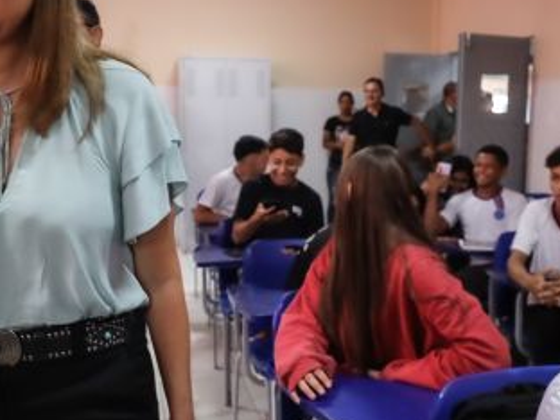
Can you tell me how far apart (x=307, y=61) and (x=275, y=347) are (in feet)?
21.1

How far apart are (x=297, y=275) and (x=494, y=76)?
14.2ft

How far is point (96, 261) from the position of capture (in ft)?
3.11

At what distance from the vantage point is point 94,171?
0.96 meters

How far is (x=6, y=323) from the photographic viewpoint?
3.06 ft

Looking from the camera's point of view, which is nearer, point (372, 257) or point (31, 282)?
point (31, 282)

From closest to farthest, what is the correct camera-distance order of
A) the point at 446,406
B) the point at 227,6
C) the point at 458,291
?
the point at 446,406, the point at 458,291, the point at 227,6

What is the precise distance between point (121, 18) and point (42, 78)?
678cm

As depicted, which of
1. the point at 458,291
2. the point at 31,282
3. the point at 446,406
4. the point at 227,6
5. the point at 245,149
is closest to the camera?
the point at 31,282

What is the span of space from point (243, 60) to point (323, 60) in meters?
1.07

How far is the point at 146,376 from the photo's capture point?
1051mm

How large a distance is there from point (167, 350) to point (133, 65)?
483 mm

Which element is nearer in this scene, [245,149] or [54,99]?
[54,99]

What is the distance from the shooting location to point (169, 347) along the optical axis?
3.58 feet

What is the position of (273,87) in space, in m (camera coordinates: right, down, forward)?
(-0.07, -1.46, 7.70)

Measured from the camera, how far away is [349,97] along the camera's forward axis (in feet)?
24.1

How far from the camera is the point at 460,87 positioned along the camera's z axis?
5.95m

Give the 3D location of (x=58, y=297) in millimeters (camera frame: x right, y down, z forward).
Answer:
(-319, 126, 929)

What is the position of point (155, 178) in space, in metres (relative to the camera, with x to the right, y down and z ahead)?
(-0.19, -0.05, 1.01)

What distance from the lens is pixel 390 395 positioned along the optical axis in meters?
1.53

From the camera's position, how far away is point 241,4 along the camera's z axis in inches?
296

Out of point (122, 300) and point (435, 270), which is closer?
point (122, 300)

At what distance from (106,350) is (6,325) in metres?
0.15
